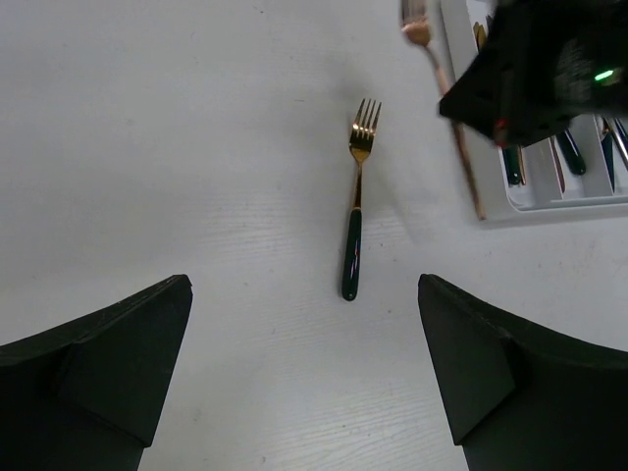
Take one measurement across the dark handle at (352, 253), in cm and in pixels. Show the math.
Actual span ≈ 8.5 cm
Endpoints: (348, 300), (357, 209)
Span in pixels = √((357 − 348)² + (300 − 209)²) = 91 px
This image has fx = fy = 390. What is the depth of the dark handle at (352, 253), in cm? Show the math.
Distance = focal length × actual span / span in pixels = 390 × 8.5 / 91 = 36.4 cm
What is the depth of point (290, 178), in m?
0.348
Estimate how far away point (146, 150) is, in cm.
31.1
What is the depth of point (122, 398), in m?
0.099
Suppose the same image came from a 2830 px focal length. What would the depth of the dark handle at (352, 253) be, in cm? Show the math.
Distance = focal length × actual span / span in pixels = 2830 × 8.5 / 91 = 264.3 cm
